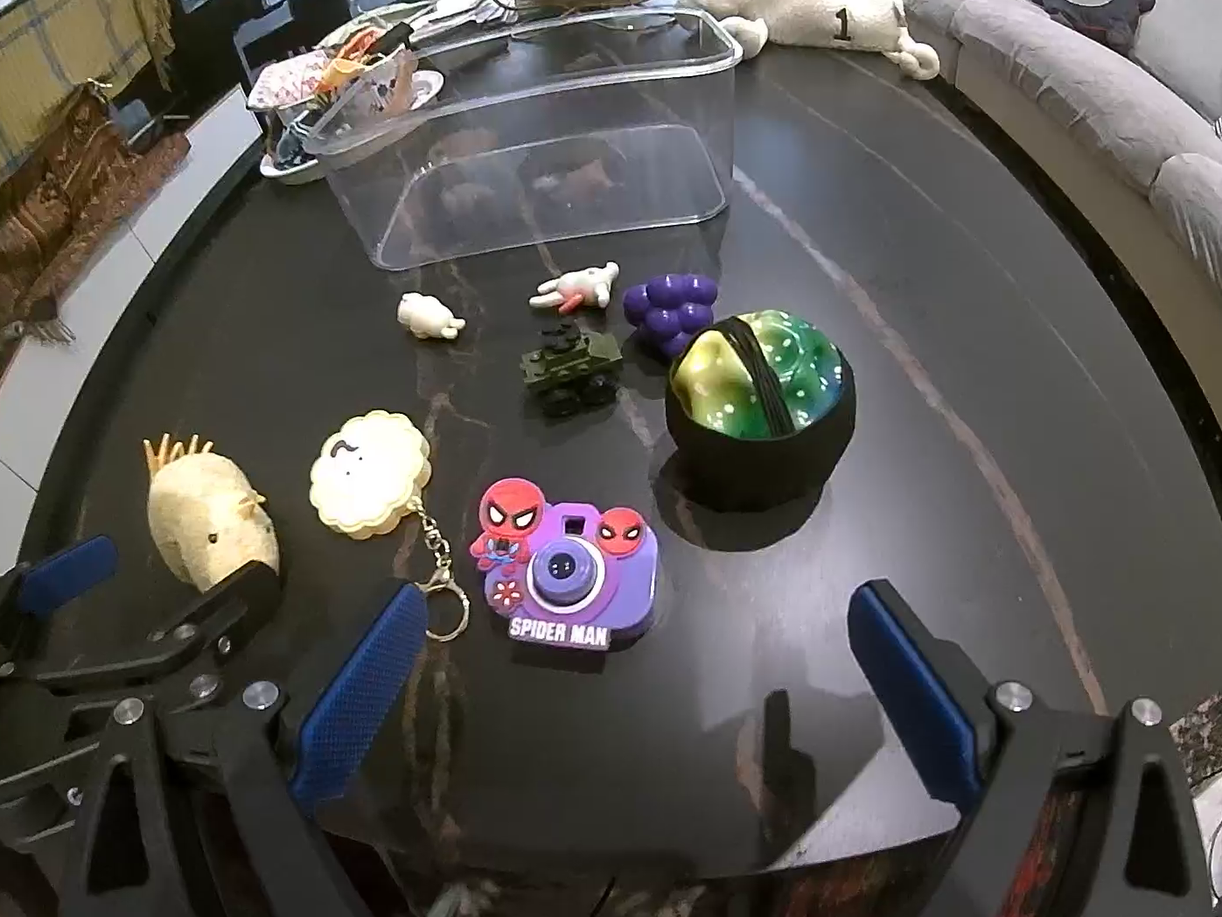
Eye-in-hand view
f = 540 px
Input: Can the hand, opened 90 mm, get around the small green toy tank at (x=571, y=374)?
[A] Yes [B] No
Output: A
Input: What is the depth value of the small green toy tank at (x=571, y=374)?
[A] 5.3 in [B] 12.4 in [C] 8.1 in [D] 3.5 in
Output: C
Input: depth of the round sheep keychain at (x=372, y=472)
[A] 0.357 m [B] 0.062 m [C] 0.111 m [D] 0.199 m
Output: D
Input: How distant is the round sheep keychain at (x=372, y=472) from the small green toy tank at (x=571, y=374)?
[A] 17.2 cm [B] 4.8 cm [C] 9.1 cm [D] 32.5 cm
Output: C
